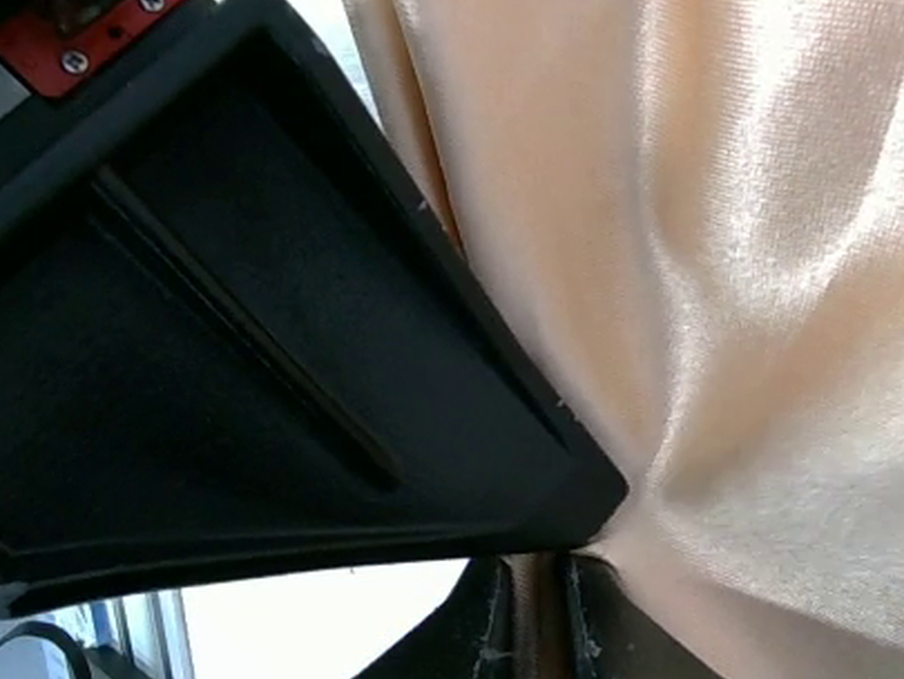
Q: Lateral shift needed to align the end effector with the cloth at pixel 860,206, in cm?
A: Right: 4.1 centimetres.
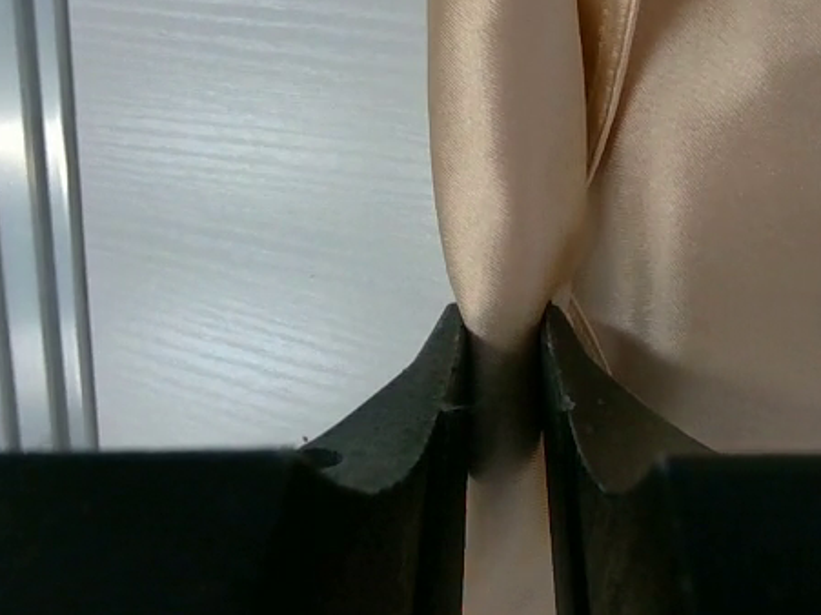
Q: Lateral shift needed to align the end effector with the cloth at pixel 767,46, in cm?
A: Right: 4.6 centimetres.
